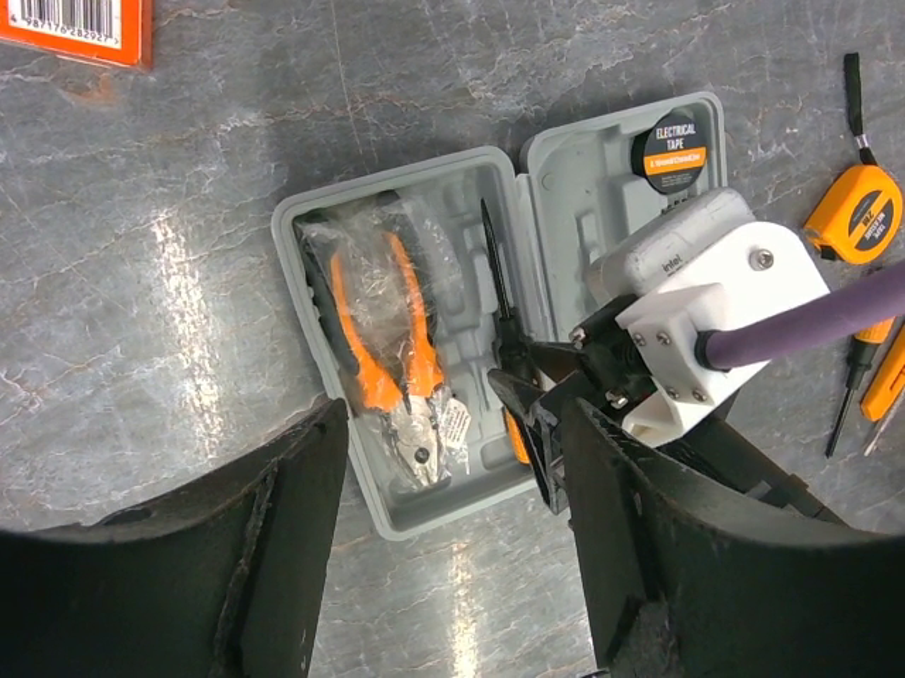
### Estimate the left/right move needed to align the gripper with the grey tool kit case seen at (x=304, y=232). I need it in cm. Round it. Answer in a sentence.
The side offset from the fingertips to the grey tool kit case seen at (x=304, y=232) works out to 7 cm left.

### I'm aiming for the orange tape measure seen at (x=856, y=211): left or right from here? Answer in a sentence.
The orange tape measure seen at (x=856, y=211) is positioned to the gripper's right.

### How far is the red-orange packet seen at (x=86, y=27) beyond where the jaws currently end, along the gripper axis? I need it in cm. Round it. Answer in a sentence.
In the gripper's forward direction, the gap from the tips to the red-orange packet seen at (x=86, y=27) measures 14 cm.

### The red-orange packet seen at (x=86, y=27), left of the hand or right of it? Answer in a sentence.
In this image, the red-orange packet seen at (x=86, y=27) sits on the gripper's left.

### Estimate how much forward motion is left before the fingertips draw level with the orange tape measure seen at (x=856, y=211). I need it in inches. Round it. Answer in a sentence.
The approach-axis offset between the TCP and the orange tape measure seen at (x=856, y=211) is 9 in.

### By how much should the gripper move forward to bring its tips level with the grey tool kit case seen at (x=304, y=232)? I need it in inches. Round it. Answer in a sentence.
The forward distance from the fingertips along the approach axis to the grey tool kit case seen at (x=304, y=232) is 5 in.

